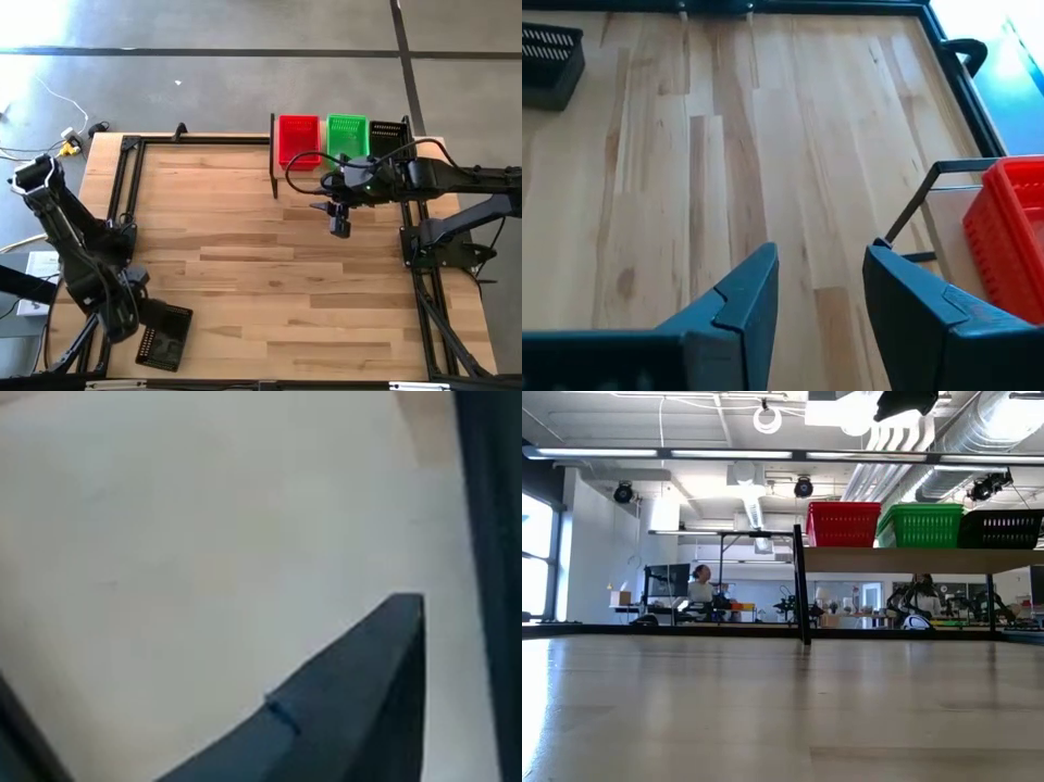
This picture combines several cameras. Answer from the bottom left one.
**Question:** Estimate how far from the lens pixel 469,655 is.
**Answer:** 21.8cm

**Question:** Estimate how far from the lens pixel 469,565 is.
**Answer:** 20.5cm

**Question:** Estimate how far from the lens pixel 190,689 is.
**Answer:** 22.4cm

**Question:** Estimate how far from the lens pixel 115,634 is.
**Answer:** 21.7cm

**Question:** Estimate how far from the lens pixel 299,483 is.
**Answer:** 19.6cm

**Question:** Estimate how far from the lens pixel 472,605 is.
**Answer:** 21.1cm

